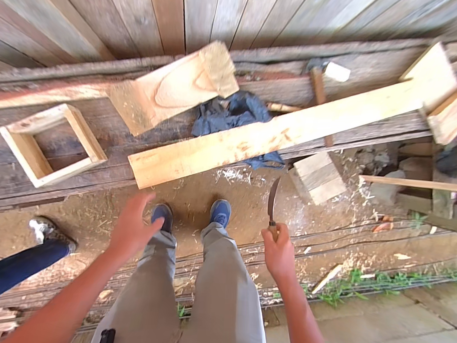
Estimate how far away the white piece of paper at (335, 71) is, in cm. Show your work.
Edge pixels: (325, 68), (348, 78)
Physical span ≈ 8.3 cm
Span in the image = sqrt((348 - 325)^2 + (78 - 68)^2) = 25 px
Focal length ≈ 200 px
Distance = focal length * physical span / span in the image = 200 * 8.3 / 25 = 66.4 cm
